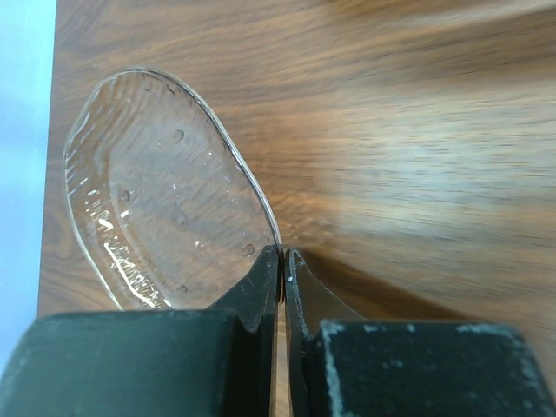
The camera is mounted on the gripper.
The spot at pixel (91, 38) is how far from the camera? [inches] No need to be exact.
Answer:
Depth: 12 in.
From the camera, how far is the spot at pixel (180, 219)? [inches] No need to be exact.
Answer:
Looks like 8 in.
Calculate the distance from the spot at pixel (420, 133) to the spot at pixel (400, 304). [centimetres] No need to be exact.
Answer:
Straight line: 6 cm.
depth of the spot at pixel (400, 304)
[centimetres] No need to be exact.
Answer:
It's roughly 12 cm from the lens.
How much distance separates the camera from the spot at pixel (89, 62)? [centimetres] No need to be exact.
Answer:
Roughly 32 cm from the viewpoint.
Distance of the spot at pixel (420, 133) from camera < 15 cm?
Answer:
yep
